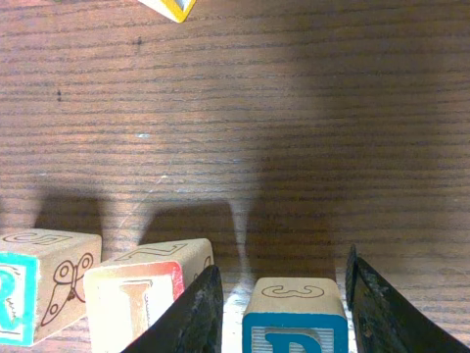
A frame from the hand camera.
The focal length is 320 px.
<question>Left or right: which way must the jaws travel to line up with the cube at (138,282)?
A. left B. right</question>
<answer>A</answer>
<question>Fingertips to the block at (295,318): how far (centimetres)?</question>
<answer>1.1 centimetres</answer>
